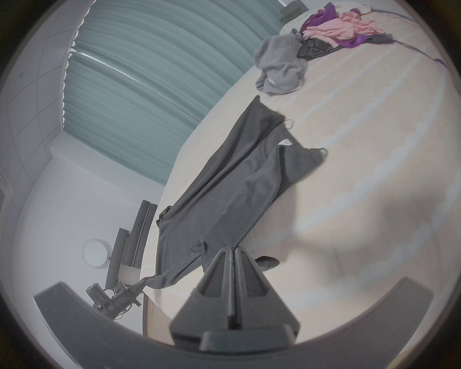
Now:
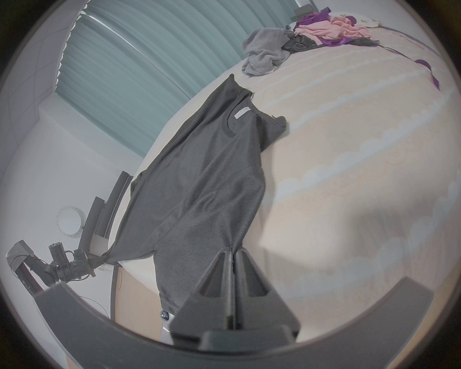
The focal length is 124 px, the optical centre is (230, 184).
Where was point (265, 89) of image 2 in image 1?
[308, 115]
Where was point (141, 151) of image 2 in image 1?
[160, 179]
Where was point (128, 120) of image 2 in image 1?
[142, 150]
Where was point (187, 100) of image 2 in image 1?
[196, 123]
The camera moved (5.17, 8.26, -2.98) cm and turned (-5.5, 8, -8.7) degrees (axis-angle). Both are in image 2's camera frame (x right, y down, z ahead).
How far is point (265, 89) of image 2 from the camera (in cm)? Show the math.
Match in image 1: (308, 115)
Lens distortion: too large to triangulate
Depth by eye ≈ 21.6 cm
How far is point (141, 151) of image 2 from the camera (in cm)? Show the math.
Match in image 1: (160, 179)
Lens distortion: too large to triangulate
Depth by eye ≈ 210.3 cm
